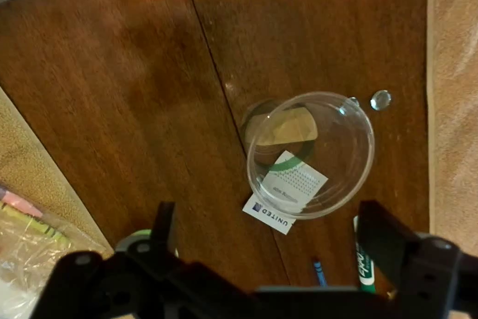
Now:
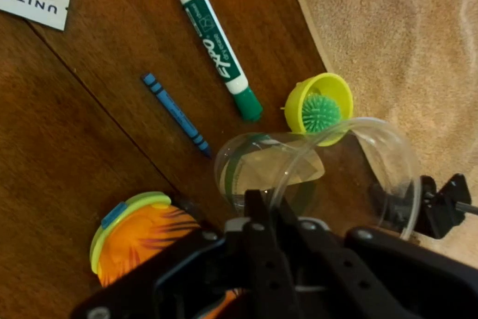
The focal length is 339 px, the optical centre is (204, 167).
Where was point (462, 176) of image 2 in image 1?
out of view
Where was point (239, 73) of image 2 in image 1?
[371, 276]
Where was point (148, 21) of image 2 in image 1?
[330, 234]
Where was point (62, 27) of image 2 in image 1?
[285, 232]
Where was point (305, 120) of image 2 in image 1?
hidden
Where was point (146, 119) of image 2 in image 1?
[304, 280]
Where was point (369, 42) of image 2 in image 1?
hidden
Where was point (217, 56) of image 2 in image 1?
[362, 264]
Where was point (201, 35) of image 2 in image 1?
[358, 250]
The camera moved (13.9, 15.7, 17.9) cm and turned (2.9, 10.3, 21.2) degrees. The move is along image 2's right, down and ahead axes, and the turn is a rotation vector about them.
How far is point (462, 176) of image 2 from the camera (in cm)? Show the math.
Match in image 1: out of view, so can't triangulate
Estimated depth ≈ 32.4 cm
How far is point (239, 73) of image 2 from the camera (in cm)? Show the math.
Match in image 1: (371, 276)
Lens distortion: small
Without the rotation = (371, 276) rotated by (-2.9, -10.3, -21.2) degrees = (332, 233)
Parallax in y = 233 − 73 = 160 px
Pixels from centre = 233 − 167 = 66 px
Depth = (focal length × move down − pixels from centre × move ahead) / parallax = (339 × 15.7 − 66 × 17.9) / 160 = (5322.3 − 1181.4) / 160 = 4140.9 / 160 = 25.9 cm
